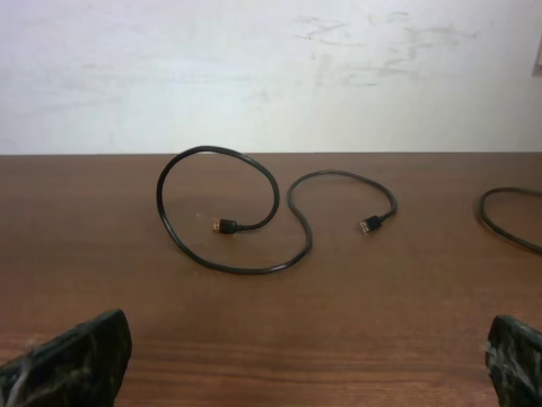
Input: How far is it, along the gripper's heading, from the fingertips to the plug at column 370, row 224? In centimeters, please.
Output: 30.3 centimeters
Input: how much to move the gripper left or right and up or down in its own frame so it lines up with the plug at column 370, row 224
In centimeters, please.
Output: 6.7 centimeters right; 12.8 centimeters down
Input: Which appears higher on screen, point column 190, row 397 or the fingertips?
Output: the fingertips
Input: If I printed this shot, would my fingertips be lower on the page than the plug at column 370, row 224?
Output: yes
